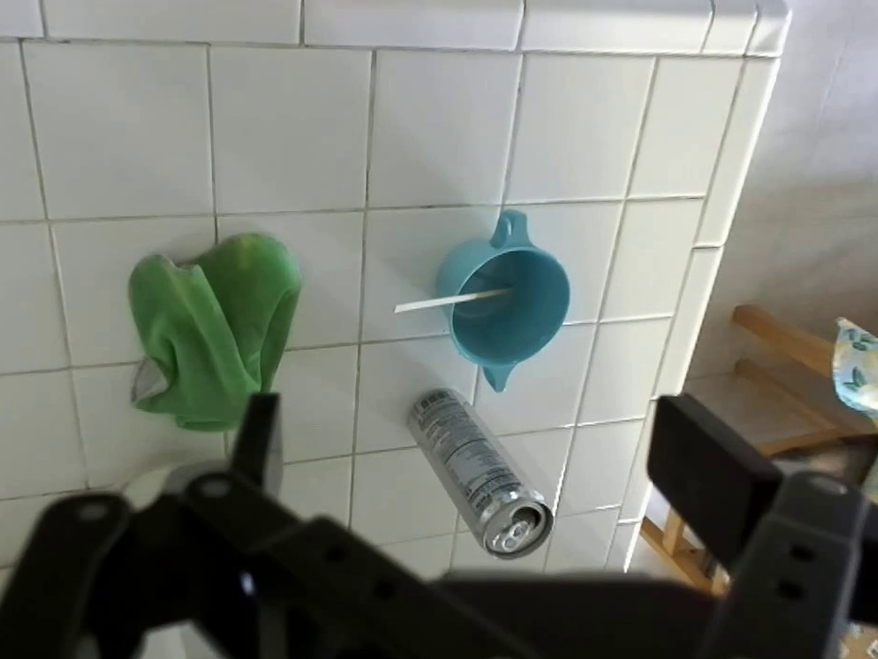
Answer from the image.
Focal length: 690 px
how far the silver can at pixel (480,471) from the green cloth at pixel (214,340)
Answer in centimetres.
Answer:
21.5
Ignore everything else; how wide is the silver can? Answer in centimetres.
Answer:
5.3
If I'm looking through this camera, how far away is the silver can? Answer in centimetres.
Answer:
50.5
What's the real length of the silver can, longest dimension? Answer in centimetres.
Answer:
15.6
